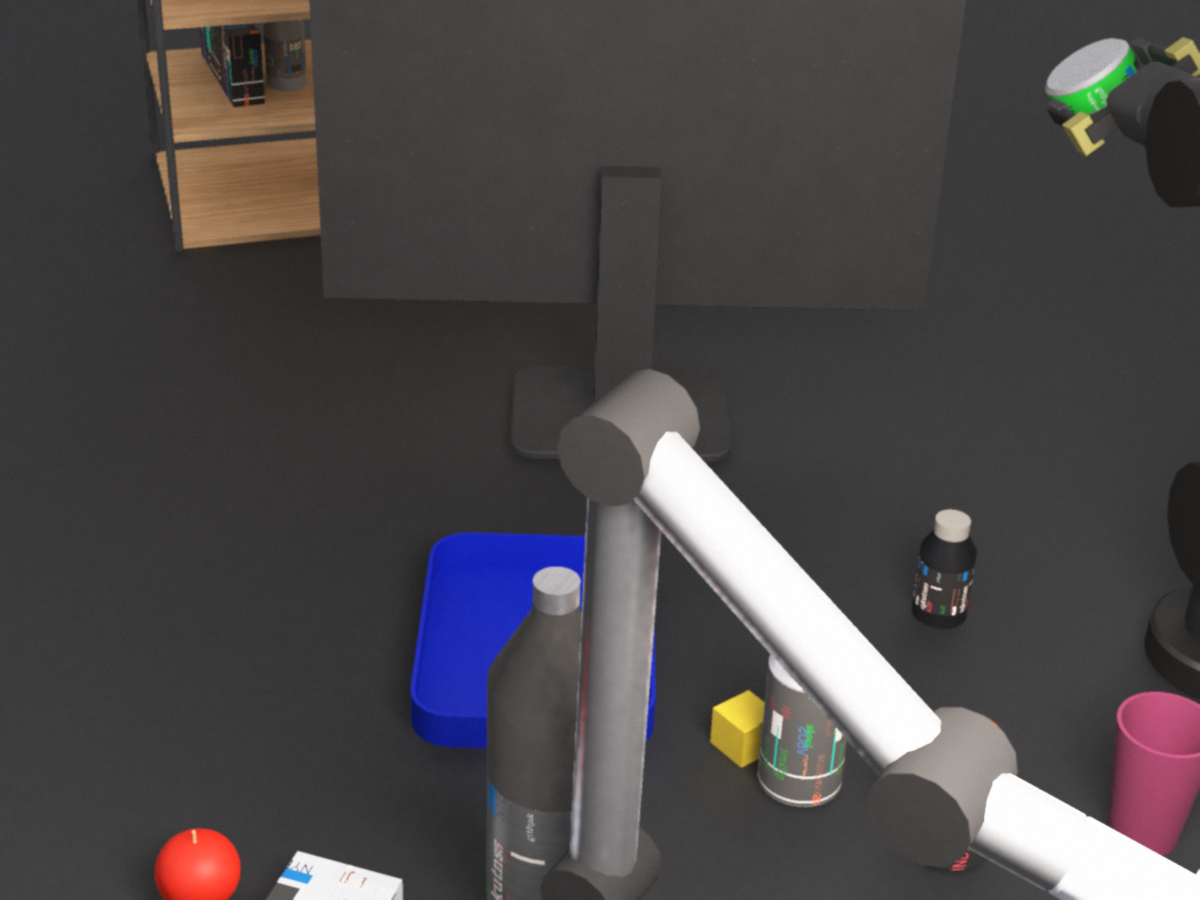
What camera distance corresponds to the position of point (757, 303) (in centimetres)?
194.6

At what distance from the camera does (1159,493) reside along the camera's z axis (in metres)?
1.930

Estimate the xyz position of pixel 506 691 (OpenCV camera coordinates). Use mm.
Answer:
(-60, 155, 1269)

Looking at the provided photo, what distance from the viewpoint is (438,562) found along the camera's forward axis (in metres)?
1.774

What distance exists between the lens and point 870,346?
2.159 meters

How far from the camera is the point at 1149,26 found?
119.43 inches

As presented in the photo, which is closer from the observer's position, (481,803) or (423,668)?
(481,803)

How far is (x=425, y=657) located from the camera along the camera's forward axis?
1.674 metres

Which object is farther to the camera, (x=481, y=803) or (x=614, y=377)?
(x=614, y=377)

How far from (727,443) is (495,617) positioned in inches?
14.07

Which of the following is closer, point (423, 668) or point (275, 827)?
point (275, 827)

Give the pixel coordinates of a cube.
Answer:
(739, 728)

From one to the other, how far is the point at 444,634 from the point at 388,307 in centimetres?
59.9

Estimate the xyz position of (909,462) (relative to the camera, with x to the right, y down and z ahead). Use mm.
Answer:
(307, 12, 1963)

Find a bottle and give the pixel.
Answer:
(945, 572)

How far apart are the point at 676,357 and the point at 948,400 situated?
29.2 cm

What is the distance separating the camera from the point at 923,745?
0.987 metres

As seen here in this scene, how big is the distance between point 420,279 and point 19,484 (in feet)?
1.405

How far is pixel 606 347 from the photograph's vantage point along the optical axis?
6.364ft
